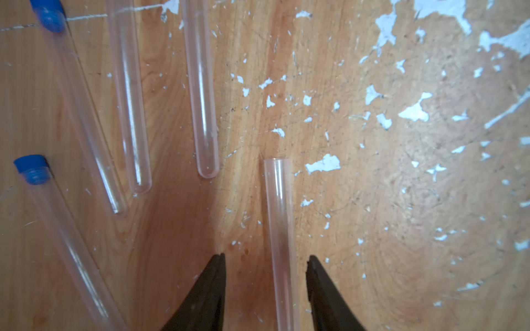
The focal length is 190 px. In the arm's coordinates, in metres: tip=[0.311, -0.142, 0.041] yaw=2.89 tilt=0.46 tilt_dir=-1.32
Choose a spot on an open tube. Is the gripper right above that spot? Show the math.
Open tube: pixel (279, 214)
Going straight down, the gripper lands at: (278, 239)
Error right in the picture ≈ 0.001 m
Error up in the picture ≈ 0.016 m
Picture right, in the arm's axes = (cos(yaw), sin(yaw)) = (cos(2.89), sin(2.89)) = (-0.969, 0.249)
Picture up, in the arm's axes = (-sin(yaw), cos(yaw)) = (-0.249, -0.969)
Move = error right × picture right + error up × picture up = 0.001 × (-0.969, 0.249) + 0.016 × (-0.249, -0.969) = (-0.005, -0.015) m
Goal = tip + move = (0.311, -0.142) + (-0.005, -0.015) = (0.306, -0.157) m
Distance to move = √((-0.005)² + (-0.015)²) = 0.016 m
Lined up (within 0.02 m)? 0.016 < 0.02, so yes
